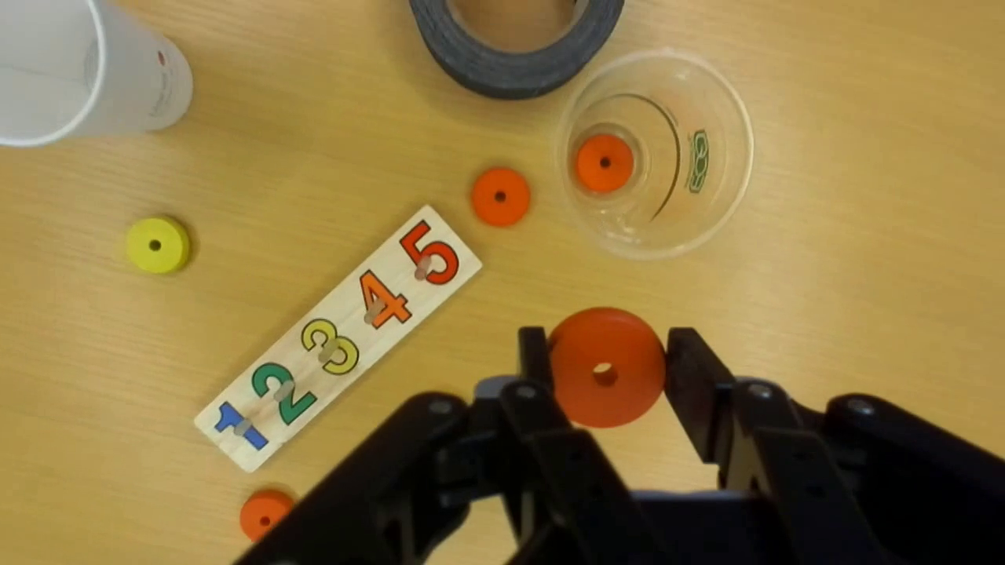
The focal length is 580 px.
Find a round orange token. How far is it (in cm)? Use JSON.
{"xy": [608, 359], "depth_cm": 16.7}
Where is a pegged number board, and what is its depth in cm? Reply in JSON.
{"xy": [417, 269], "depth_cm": 37.2}
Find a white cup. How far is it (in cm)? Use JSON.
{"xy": [120, 100], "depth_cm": 27.9}
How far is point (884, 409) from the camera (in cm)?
11.7
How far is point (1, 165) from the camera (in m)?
0.362
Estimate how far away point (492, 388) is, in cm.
14.0
